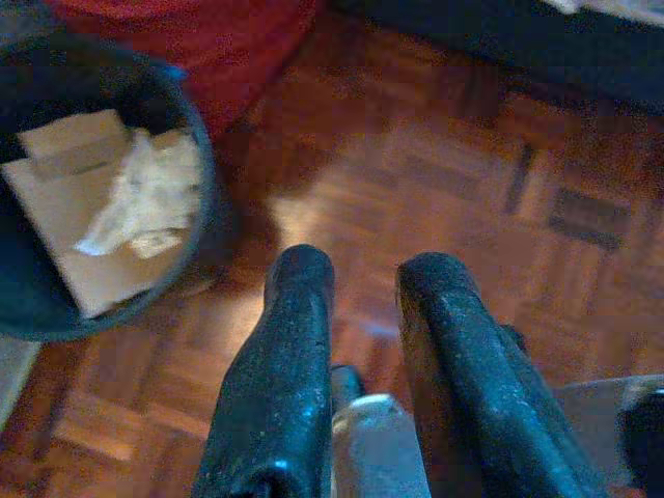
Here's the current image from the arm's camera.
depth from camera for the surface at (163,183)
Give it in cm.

53.6

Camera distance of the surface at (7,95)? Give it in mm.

475

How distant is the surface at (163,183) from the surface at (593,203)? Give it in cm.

66.1

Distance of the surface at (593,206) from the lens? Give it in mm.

680

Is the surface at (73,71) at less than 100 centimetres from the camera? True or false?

true

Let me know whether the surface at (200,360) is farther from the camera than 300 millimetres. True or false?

true

